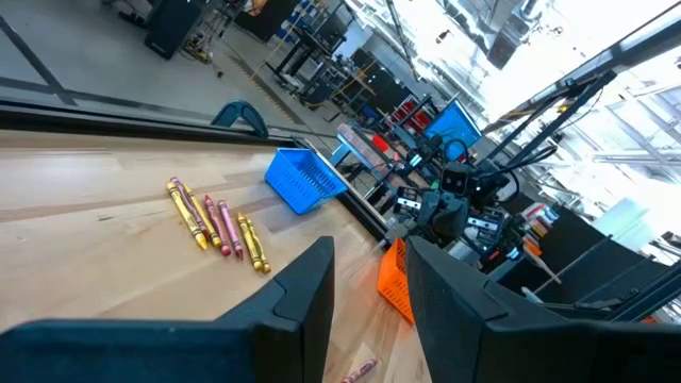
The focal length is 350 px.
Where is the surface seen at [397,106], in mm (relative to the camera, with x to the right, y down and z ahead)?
(707, -1138, 4471)

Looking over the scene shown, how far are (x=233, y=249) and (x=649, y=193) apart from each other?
4.651 m

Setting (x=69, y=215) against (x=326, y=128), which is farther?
(x=326, y=128)

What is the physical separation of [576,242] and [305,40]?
3965 mm

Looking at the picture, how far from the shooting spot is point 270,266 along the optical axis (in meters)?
0.410

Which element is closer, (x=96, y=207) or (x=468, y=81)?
(x=96, y=207)

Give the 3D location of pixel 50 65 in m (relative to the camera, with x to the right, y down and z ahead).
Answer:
(-1.551, -0.686, 1.808)

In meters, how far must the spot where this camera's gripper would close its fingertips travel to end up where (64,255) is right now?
0.249

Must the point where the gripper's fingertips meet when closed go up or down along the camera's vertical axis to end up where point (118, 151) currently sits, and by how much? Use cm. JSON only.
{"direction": "up", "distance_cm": 6.5}

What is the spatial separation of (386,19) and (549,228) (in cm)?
307.2

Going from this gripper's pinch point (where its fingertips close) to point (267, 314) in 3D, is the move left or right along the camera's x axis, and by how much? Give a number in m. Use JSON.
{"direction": "left", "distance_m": 0.023}

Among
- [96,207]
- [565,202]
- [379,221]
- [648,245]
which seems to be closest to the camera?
[96,207]

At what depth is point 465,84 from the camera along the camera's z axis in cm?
427.3

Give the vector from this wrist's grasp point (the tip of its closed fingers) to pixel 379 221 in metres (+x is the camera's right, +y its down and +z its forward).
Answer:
(0.076, 0.045, 0.705)

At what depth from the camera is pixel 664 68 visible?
2.927m

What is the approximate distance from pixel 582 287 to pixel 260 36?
483.2 centimetres

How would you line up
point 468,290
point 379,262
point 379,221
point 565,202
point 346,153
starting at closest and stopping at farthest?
point 468,290, point 379,262, point 379,221, point 346,153, point 565,202

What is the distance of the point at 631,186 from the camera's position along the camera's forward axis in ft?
12.301

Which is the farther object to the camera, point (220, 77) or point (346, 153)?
point (220, 77)

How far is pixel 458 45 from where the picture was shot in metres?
4.165

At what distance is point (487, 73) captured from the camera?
419.9 centimetres

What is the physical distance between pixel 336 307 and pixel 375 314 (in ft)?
0.288

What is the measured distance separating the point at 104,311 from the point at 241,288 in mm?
128

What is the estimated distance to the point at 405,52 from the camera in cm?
426.1

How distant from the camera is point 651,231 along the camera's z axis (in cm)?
341.9

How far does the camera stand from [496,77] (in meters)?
4.167

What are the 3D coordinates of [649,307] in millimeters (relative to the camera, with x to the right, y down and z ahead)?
(559, 207, 621)
